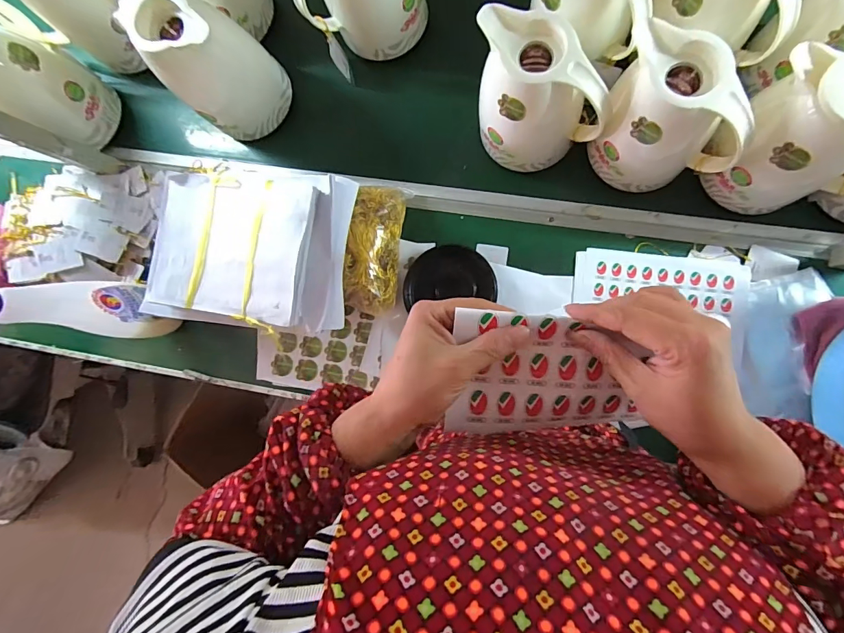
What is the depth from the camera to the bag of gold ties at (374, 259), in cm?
60.2
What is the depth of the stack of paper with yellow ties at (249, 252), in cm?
56.3
